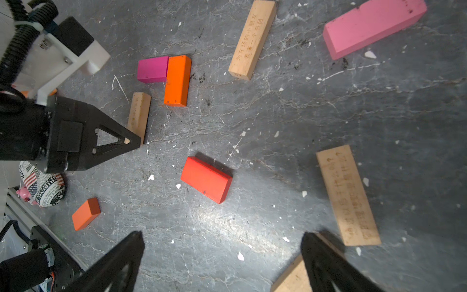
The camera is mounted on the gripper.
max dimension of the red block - 6 cm.
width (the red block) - 3 cm.
